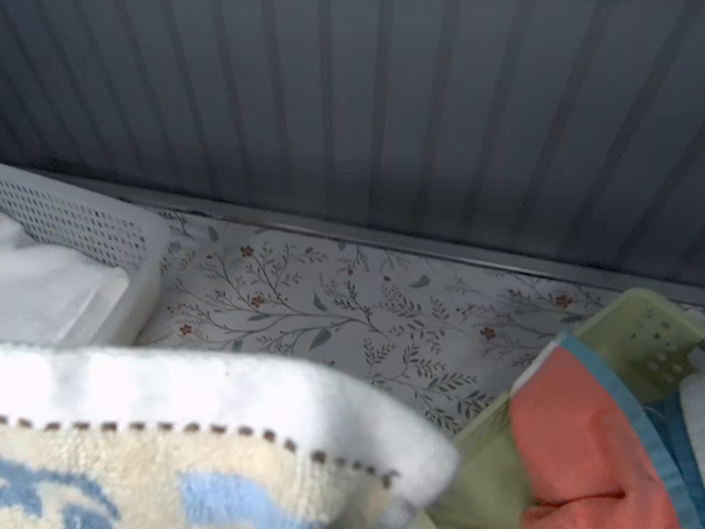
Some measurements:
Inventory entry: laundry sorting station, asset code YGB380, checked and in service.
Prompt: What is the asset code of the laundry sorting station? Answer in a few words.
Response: Asset code YGB380

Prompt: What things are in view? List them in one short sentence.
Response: There is a cream and blue towel, a white basket holding white cloth, a green basket holding a coral cloth with a blue edge, a surface with a leaf and flower pattern, and a striped panel.

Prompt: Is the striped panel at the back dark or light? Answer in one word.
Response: Dark

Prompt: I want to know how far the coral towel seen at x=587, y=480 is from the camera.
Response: 0.404 metres

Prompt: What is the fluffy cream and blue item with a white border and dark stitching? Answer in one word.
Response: Towel

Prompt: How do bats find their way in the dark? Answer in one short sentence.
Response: Many bats make high-pitched calls and listen for the echoes.

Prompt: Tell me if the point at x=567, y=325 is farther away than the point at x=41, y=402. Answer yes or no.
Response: Yes

